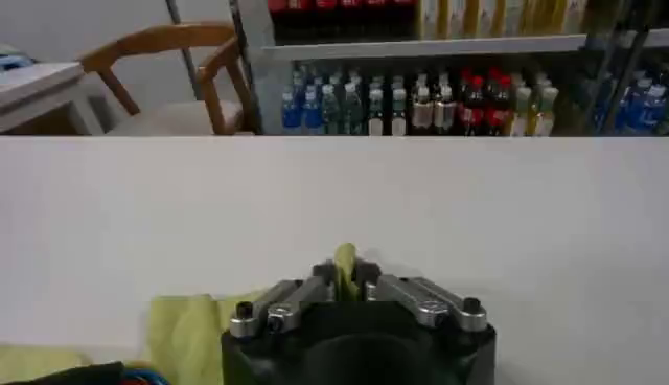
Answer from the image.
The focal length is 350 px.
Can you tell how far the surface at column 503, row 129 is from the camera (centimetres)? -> Roughly 105.4 centimetres from the viewpoint.
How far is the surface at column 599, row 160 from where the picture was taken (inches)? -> Somewhere near 12.0 inches.
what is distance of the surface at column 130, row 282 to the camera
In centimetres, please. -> The surface at column 130, row 282 sits about 23.5 centimetres away.
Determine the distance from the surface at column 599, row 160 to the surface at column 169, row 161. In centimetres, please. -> Around 41.9 centimetres, point to point.
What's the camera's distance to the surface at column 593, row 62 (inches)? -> 34.5 inches from the camera.
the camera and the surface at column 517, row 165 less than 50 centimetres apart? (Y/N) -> Y
